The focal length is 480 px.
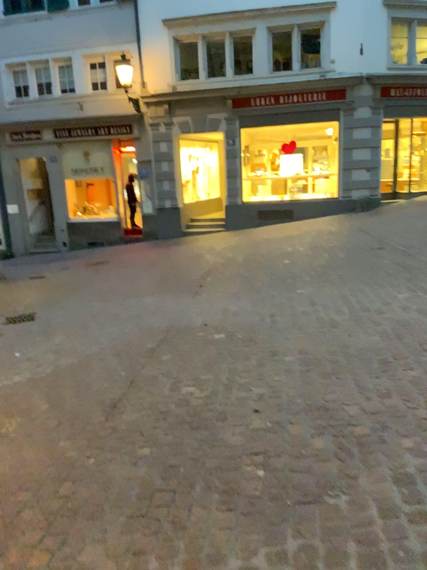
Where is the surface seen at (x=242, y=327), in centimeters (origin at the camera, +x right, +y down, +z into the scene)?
(29, 46, 454)

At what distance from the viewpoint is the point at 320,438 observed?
7.74ft

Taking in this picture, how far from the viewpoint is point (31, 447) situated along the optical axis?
2811mm

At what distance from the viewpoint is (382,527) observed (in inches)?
67.2

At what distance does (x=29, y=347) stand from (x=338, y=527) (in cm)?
391

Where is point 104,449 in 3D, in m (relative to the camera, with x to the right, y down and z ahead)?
(-0.60, 0.95, 2.63)

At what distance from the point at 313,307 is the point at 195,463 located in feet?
8.99

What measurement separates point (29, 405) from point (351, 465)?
236 cm

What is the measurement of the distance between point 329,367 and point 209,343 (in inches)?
50.6

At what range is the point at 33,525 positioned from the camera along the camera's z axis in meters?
2.07

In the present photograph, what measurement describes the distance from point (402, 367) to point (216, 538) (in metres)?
1.78

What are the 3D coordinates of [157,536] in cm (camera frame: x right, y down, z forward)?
(-22, 101, 187)

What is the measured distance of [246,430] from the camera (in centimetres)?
257

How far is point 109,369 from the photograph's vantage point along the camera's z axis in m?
3.93

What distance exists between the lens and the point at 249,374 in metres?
3.36

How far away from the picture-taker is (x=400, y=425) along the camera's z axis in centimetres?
237

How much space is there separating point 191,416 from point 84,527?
0.98m

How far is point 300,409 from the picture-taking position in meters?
2.70
